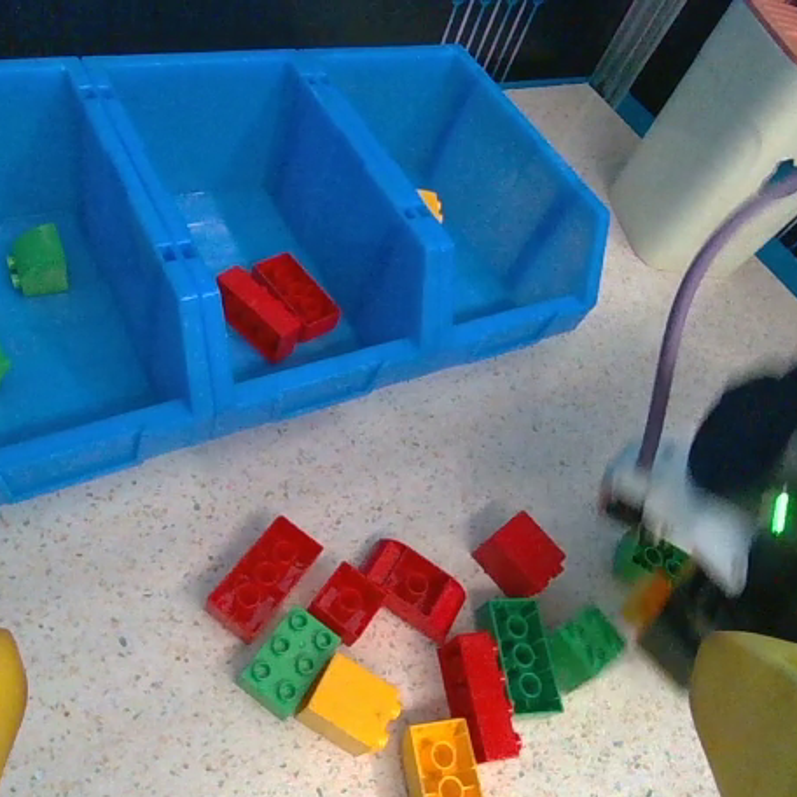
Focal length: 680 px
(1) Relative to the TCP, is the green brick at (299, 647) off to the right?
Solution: nope
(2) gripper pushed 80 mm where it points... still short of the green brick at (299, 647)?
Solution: yep
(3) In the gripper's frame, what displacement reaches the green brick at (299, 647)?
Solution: left: 28 mm, down: 195 mm, forward: 194 mm
